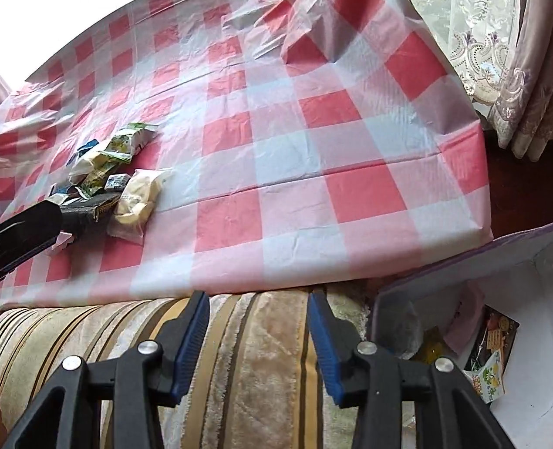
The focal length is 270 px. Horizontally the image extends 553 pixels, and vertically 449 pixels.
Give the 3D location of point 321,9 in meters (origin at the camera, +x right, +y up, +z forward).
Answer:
(0.062, 0.272, 0.256)

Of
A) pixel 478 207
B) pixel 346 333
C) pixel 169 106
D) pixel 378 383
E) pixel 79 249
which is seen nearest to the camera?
pixel 378 383

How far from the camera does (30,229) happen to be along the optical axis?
3.13 inches

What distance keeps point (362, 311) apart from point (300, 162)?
134 mm

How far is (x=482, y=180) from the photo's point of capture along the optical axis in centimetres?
17.5

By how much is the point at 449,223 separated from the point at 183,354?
196mm

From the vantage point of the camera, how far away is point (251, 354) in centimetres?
12.7

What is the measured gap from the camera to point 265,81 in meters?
0.312

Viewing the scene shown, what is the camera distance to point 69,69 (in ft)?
1.426

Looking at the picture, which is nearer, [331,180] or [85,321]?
[85,321]

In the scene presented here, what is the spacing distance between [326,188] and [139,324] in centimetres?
17.1

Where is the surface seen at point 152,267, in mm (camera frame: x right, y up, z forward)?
(-105, -37, 210)

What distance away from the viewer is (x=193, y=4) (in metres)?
0.391

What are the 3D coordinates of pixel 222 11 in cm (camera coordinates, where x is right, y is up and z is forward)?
(-9.5, 41.1, 38.7)

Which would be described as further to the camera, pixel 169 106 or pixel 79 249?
pixel 169 106

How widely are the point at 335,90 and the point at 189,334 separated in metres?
0.286

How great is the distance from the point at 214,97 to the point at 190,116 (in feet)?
0.139

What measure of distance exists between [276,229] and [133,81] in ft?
1.459

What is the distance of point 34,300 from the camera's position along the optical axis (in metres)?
0.221

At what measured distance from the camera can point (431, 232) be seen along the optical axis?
17.6 centimetres

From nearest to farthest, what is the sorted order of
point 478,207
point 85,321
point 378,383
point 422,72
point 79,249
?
1. point 378,383
2. point 85,321
3. point 478,207
4. point 422,72
5. point 79,249

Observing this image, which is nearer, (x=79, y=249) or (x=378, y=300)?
(x=378, y=300)

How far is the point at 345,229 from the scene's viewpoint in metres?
0.192
